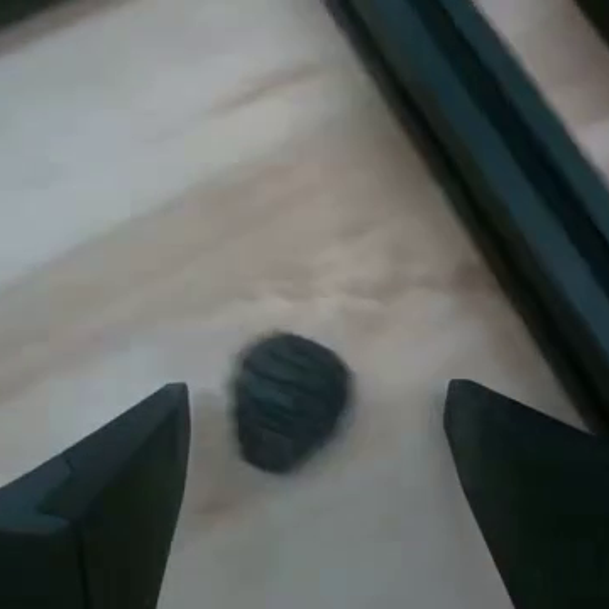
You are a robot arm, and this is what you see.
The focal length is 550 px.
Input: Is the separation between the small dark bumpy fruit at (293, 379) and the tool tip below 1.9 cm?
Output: yes
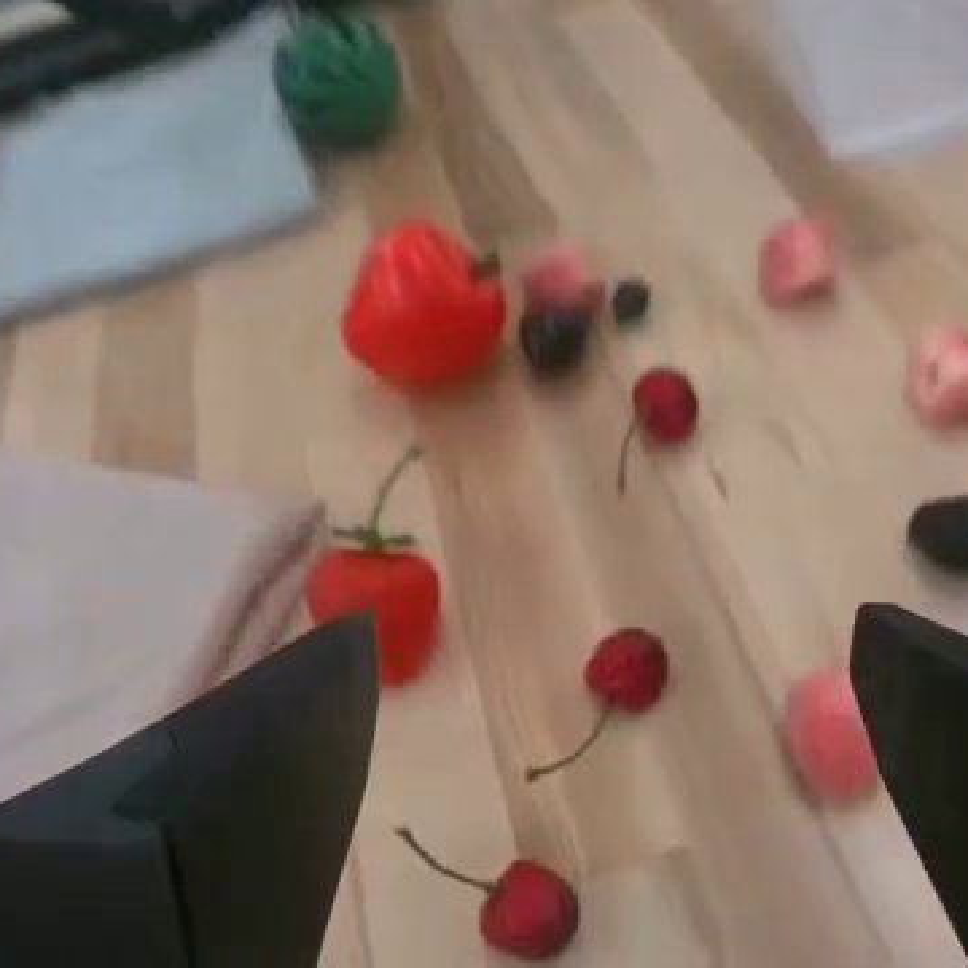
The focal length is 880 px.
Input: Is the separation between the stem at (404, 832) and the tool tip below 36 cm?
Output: yes
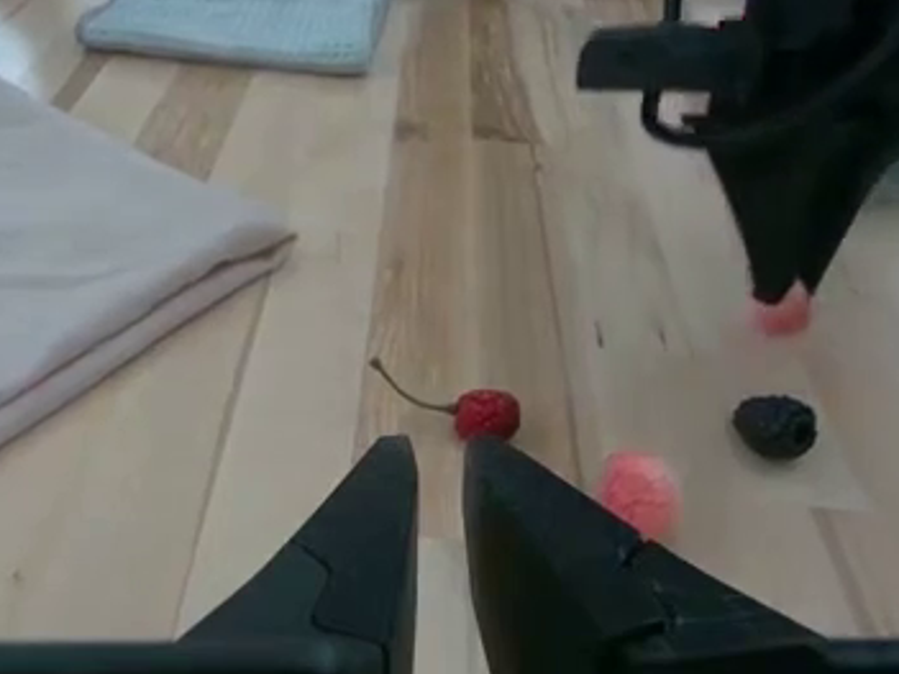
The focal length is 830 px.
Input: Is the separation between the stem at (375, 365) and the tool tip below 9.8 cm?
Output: no
